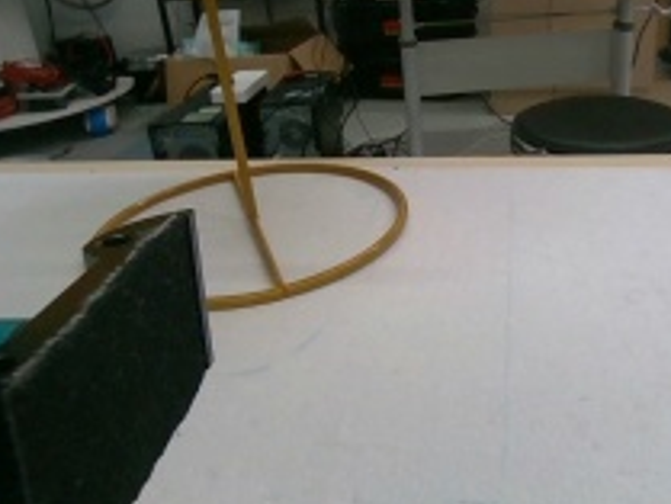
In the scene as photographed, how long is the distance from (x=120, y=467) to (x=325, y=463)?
139mm

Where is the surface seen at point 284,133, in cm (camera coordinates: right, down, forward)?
(-12.3, -30.1, 178.5)

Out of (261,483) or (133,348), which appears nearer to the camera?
(133,348)

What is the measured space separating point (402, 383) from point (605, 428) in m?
0.068

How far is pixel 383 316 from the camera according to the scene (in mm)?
278

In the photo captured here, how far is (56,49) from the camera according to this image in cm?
310.4

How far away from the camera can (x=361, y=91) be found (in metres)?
2.890

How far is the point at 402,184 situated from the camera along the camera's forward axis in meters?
0.393

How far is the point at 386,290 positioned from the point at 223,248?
9.5cm

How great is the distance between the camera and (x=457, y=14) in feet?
8.400

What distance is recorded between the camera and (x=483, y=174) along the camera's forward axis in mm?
393

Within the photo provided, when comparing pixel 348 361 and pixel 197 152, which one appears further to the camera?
pixel 197 152

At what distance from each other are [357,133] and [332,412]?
7.719 ft

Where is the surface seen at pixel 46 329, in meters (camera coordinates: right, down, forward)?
(-0.027, 0.007, 0.071)

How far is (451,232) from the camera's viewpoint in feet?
1.098

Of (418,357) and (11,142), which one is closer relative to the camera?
(418,357)

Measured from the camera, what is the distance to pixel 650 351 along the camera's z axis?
0.234 metres

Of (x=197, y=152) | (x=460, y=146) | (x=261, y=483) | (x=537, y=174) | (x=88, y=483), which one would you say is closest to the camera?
(x=88, y=483)

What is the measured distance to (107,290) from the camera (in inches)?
3.07

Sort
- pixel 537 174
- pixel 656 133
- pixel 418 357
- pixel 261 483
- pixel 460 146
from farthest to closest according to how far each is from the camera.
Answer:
pixel 460 146 → pixel 656 133 → pixel 537 174 → pixel 418 357 → pixel 261 483

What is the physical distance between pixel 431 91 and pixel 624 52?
0.528m

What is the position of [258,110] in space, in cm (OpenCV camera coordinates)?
(-18.6, -35.4, 177.2)

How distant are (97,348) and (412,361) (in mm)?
183
